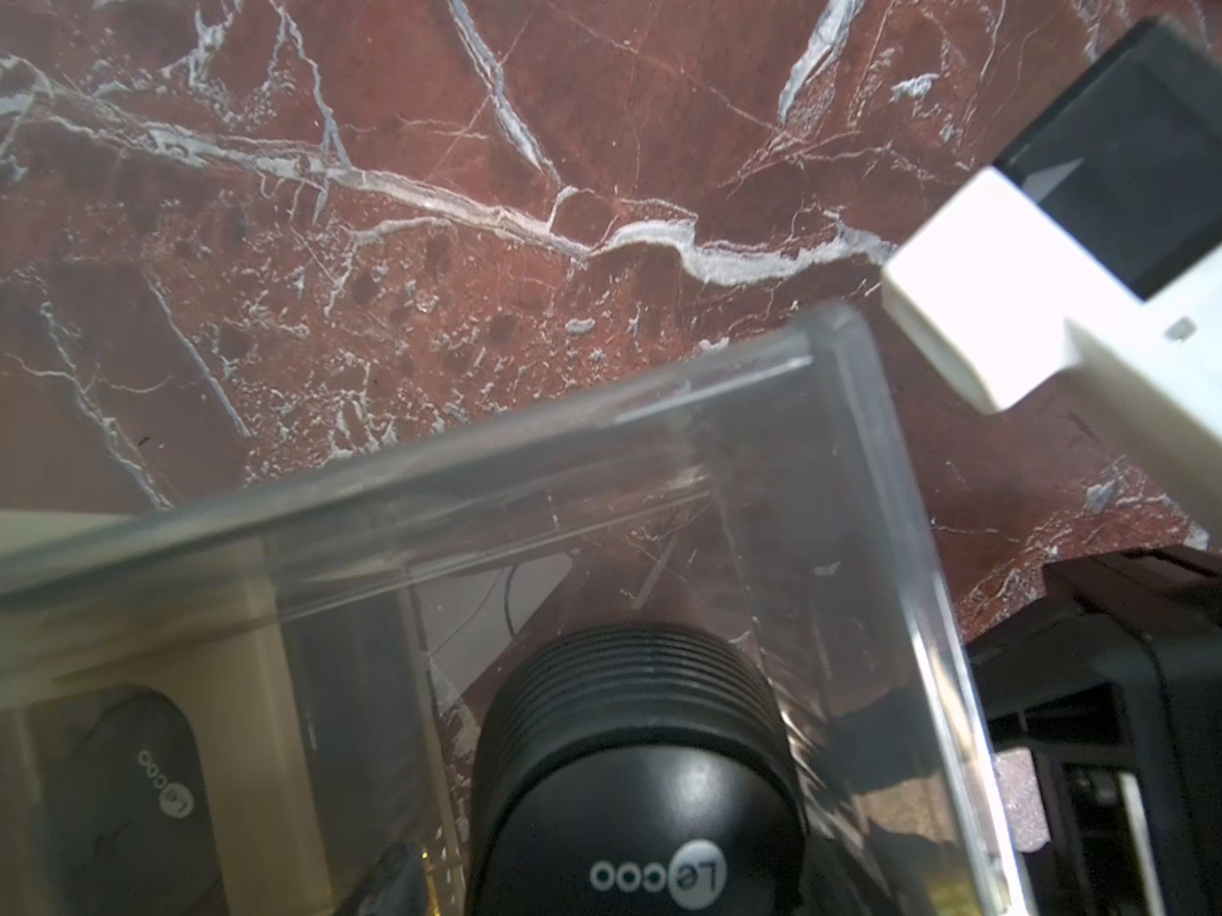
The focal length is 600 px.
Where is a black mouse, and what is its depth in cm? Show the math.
Location: (637, 813)
Edge pixels: (470, 843), (804, 843)
Span in the image = 804 - 470 = 334 px
Real span ≈ 5.0 cm
Distance from the camera = focal length × real span / span in the image = 600 × 5.0 / 334 = 9.0 cm
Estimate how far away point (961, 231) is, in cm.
9.6
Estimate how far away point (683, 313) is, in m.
0.205
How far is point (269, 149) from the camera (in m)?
0.218
